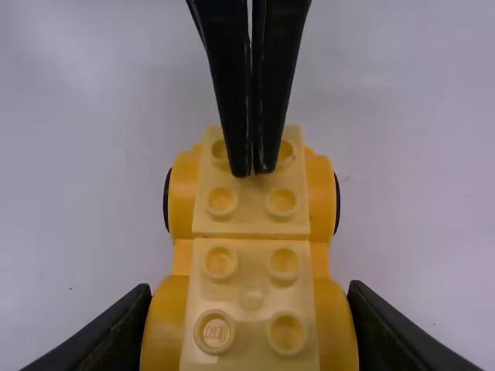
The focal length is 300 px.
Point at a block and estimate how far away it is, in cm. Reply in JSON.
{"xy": [250, 311], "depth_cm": 7.2}
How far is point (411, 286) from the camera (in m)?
0.113
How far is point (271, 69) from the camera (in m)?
0.063
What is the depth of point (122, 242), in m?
0.121
